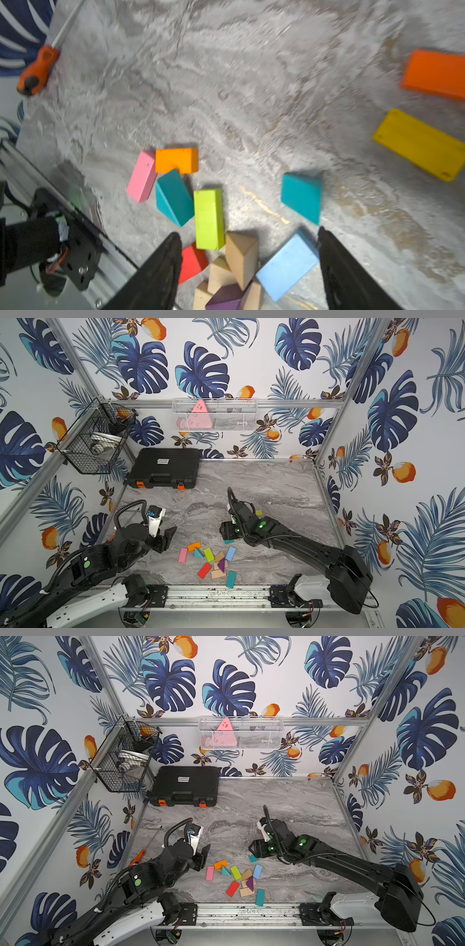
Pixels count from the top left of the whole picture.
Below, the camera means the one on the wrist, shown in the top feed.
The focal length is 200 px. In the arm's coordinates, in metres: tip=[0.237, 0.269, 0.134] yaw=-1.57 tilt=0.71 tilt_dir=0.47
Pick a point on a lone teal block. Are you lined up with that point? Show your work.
Lone teal block: pixel (301, 197)
Spot straight below the gripper: (294, 203)
Error right in the image ≈ 0.008 m
Error up in the image ≈ 0.006 m
Image right, in the arm's axes = (cos(yaw), sin(yaw)) = (cos(-1.57), sin(-1.57)) = (0.001, -1.000)
Image up, in the arm's axes = (-sin(yaw), cos(yaw)) = (1.000, 0.001)
Move = error right × image right + error up × image up = 0.008 × (0.001, -1.000) + 0.006 × (1.000, 0.001) = (0.006, -0.008) m
Target = tip + move = (0.237, 0.269) + (0.006, -0.008) = (0.243, 0.261) m
Length of the move = √(0.006² + (-0.008)²) = 0.010 m
Lined up (within 0.02 m)? 0.010 < 0.02, so yes
